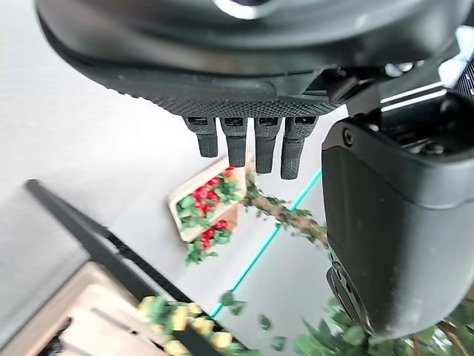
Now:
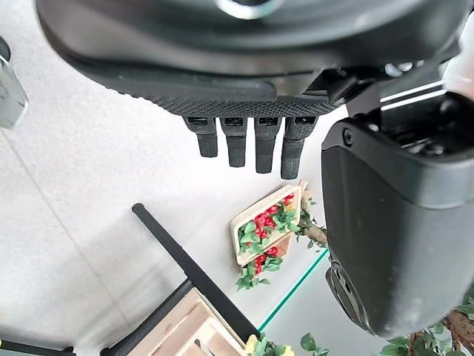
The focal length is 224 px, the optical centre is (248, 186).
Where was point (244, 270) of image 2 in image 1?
[190, 245]
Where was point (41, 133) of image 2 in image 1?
out of view
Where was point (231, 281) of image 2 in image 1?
[179, 258]
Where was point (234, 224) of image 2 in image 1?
[171, 199]
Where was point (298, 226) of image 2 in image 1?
[245, 197]
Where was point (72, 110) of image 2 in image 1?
out of view
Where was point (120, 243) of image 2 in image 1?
[20, 226]
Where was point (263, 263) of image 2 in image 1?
[211, 237]
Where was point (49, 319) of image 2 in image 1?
out of view
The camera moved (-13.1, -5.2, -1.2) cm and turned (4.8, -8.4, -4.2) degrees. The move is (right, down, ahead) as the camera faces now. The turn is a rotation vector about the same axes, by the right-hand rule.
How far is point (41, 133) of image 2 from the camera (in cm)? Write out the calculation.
In image 1: out of view, so can't triangulate
Depth ~ 42.9 cm
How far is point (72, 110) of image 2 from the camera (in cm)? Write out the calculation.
In image 1: out of view, so can't triangulate
Depth ~ 44.6 cm
